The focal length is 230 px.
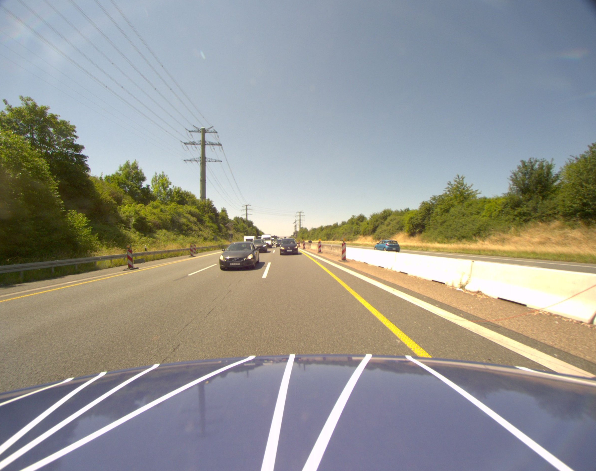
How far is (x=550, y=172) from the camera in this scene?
94.4ft

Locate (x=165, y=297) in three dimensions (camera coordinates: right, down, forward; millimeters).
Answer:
(-4062, 1893, 6755)

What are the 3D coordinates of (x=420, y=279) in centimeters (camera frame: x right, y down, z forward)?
(433, 157, 807)

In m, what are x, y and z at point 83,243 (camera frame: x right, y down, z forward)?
(-14.82, 0.57, 15.21)

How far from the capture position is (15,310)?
5.71 metres

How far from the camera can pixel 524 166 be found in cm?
2876

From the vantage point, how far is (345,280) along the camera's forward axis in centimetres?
843

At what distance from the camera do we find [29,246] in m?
12.3

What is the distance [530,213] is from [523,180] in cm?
417

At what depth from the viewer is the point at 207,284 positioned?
8.46 metres

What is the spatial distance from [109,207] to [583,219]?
48381 millimetres

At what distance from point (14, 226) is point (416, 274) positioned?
795 inches

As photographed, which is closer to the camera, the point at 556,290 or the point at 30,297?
the point at 556,290

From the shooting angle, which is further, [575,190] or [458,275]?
[575,190]

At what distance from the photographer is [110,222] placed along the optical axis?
24.6 m

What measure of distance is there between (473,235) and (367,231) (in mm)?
43292

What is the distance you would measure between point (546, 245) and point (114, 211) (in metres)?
45.5

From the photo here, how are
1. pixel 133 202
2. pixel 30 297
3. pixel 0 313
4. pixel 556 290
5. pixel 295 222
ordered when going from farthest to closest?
pixel 295 222 > pixel 133 202 > pixel 30 297 > pixel 0 313 > pixel 556 290

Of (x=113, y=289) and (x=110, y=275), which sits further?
(x=110, y=275)

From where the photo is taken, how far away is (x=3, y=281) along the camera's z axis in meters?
9.36

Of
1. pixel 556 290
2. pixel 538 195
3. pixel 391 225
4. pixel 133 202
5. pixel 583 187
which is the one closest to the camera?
pixel 556 290

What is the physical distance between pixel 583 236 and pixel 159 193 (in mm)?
56632

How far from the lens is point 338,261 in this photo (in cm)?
1500
